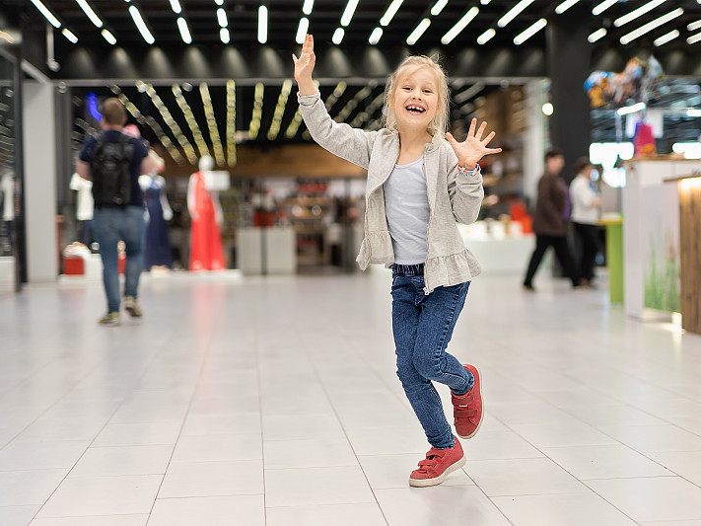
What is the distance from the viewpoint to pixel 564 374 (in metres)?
4.26

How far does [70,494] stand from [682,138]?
1015 centimetres

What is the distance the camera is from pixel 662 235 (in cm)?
609

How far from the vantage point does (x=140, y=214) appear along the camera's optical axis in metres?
6.35

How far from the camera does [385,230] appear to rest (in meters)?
2.41

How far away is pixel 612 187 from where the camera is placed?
800 centimetres

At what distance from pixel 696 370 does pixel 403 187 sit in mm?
2523

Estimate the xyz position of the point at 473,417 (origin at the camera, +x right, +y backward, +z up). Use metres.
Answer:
(0.37, -2.60, -0.46)

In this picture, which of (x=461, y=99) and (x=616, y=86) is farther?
(x=461, y=99)

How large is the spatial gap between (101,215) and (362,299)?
11.1ft

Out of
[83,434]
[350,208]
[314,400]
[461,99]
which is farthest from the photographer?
[350,208]

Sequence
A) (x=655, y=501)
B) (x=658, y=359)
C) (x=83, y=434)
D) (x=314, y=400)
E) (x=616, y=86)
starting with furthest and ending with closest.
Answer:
(x=616, y=86) > (x=658, y=359) > (x=314, y=400) > (x=83, y=434) > (x=655, y=501)

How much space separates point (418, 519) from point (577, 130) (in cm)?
1011

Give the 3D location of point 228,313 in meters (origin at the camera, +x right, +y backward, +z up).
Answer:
(-1.07, -7.61, -0.44)

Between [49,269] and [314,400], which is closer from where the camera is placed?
[314,400]

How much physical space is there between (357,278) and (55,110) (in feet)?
16.0

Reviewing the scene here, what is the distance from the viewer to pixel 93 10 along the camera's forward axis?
9985mm

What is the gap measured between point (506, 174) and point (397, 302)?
42.7 feet

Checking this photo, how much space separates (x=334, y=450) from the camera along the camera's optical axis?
2.86 m

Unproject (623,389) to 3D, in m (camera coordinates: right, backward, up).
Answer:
(1.21, -3.85, -0.56)

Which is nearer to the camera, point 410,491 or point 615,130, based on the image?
point 410,491

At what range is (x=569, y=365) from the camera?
4.53 meters

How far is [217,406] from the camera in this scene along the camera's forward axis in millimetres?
3614
